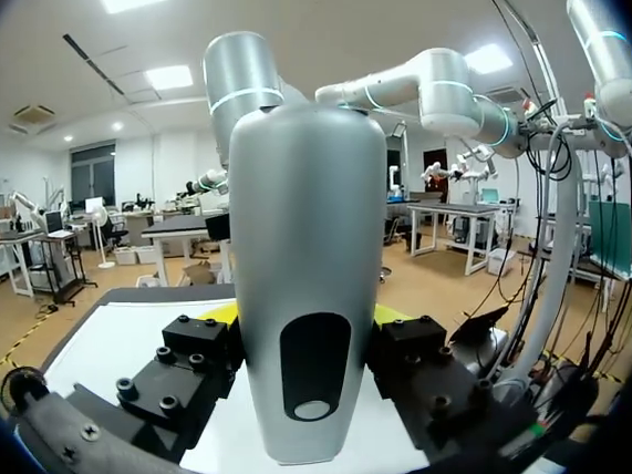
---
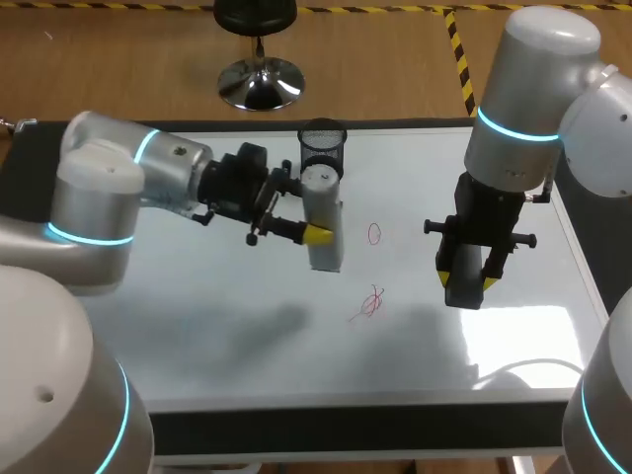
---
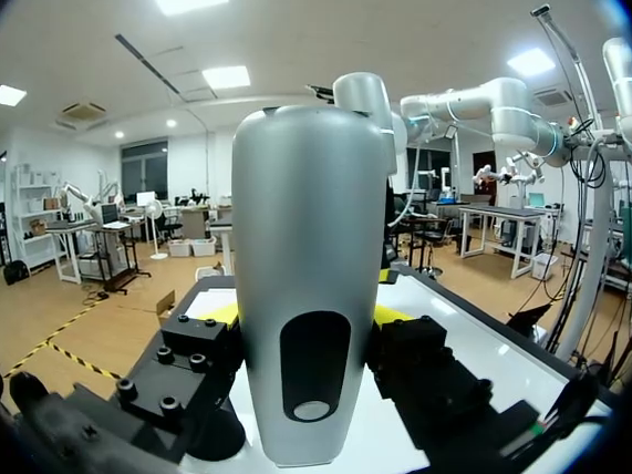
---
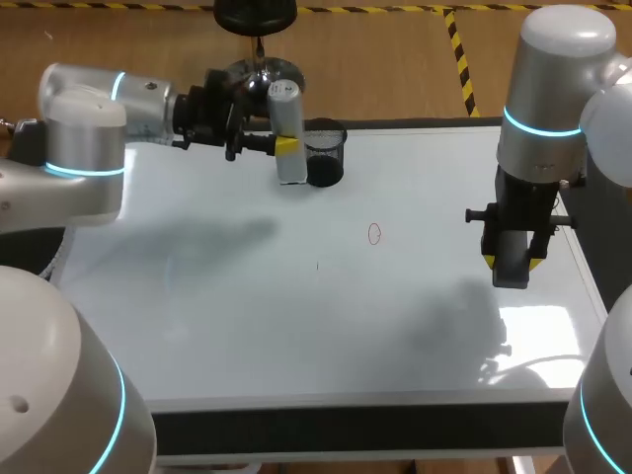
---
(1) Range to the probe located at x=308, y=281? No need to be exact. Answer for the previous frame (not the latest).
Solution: The depth is 7 centimeters.
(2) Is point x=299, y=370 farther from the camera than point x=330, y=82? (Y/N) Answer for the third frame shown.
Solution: N.
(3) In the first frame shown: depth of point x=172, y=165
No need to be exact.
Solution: Approximately 417 centimeters.
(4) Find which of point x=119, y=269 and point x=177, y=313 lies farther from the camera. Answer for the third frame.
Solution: Point x=119, y=269 is more distant.
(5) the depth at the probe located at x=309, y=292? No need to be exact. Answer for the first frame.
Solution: 7 centimeters or so.
